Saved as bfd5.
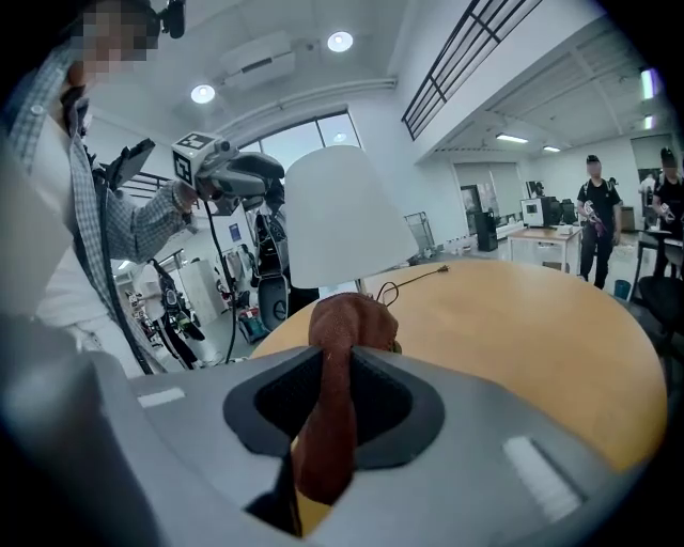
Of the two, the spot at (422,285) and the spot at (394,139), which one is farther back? the spot at (394,139)
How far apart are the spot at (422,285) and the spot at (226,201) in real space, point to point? 0.58 m
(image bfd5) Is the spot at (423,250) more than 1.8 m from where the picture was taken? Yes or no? yes
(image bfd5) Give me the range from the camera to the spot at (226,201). 0.24 m
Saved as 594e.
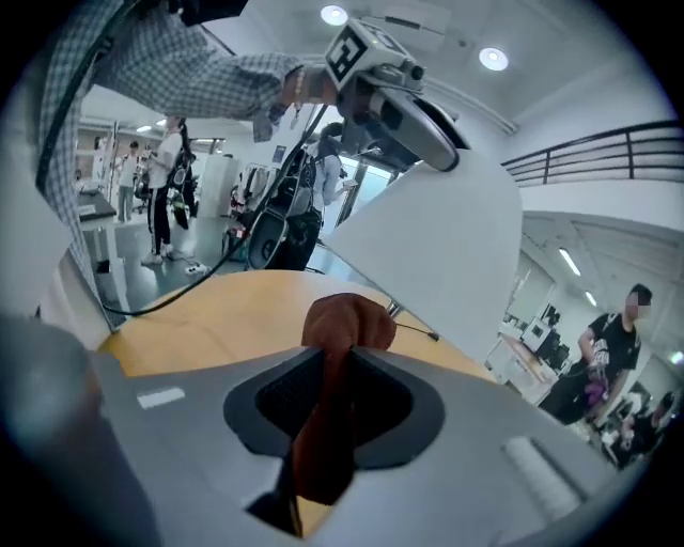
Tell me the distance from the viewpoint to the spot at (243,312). 0.31 m
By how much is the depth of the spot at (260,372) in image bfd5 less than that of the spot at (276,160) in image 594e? 3.25 m
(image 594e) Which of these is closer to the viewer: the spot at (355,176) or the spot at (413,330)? the spot at (413,330)
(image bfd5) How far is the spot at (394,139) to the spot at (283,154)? 2.75 m
